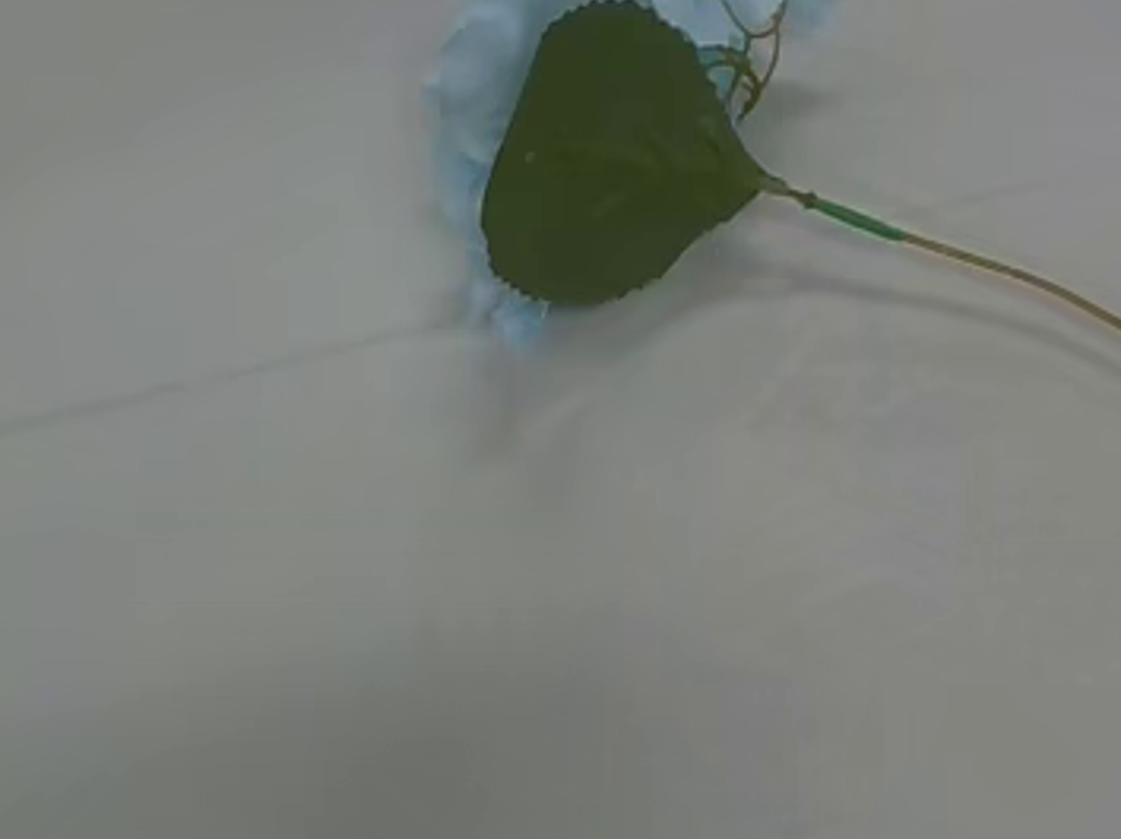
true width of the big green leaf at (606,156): 0.08 metres
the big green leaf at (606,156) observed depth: 0.37 metres
